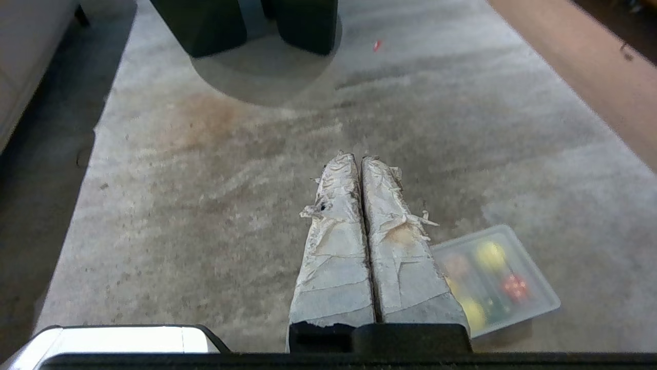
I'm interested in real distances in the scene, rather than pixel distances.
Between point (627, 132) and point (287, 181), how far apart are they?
3.225 ft

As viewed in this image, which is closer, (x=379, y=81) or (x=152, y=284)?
(x=152, y=284)

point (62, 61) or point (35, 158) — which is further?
point (62, 61)

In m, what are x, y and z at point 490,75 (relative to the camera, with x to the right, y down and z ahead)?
(0.540, -0.378, 1.105)

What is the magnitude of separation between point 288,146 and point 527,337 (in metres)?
0.746

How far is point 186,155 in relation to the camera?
100.1cm

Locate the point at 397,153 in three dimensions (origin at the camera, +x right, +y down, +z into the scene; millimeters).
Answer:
(191, -97, 941)

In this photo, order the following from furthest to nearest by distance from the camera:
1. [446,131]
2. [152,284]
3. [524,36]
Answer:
[524,36]
[446,131]
[152,284]

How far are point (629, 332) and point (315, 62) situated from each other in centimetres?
113.7

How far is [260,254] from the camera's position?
0.799 m

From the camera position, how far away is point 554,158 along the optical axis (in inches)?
35.39

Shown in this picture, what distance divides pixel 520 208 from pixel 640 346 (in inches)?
13.25

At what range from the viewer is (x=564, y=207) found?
32.00 inches

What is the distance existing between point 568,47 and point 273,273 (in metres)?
1.274

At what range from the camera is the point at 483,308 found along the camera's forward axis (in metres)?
0.644

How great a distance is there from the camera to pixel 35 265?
0.827m

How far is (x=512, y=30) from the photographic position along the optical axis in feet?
4.083

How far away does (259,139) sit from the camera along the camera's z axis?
1016 mm

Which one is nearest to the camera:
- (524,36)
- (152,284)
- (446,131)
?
(152,284)

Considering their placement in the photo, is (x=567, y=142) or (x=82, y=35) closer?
(x=567, y=142)

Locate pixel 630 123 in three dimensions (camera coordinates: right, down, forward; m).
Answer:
(0.879, -0.190, 0.957)

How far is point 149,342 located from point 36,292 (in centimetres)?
55.8

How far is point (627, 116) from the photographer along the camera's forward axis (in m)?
0.973
